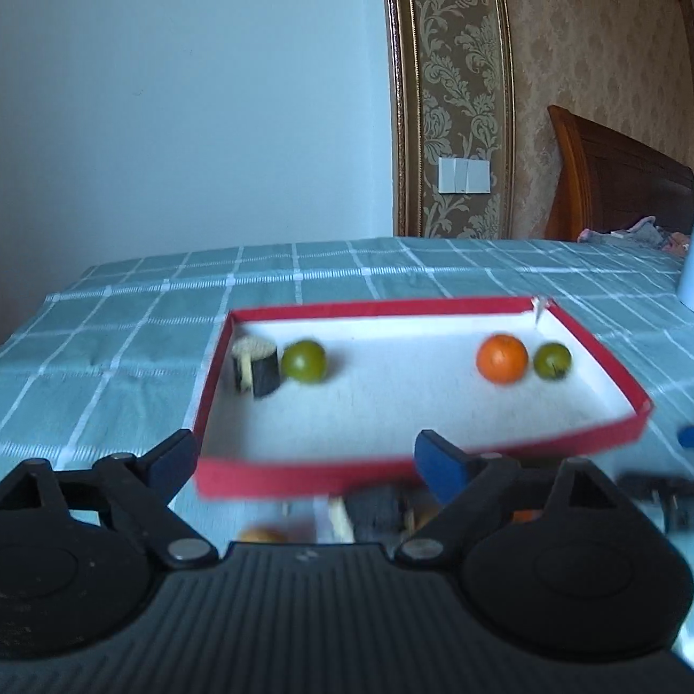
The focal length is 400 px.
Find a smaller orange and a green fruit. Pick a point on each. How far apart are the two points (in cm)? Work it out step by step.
Smaller orange: at (503, 357), depth ≈ 27.5 cm
Green fruit: at (305, 360), depth ≈ 28.5 cm
Difference across the image ≈ 15.0 cm
Depth difference = 28.5 − 27.5 = 1.0 cm
Total distance = √(difference across the image² + depth difference²) = √(15.0² + 1.0²) = 15.0 cm
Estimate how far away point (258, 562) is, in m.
0.057
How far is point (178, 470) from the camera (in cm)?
11.8
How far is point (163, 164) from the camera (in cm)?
72.7
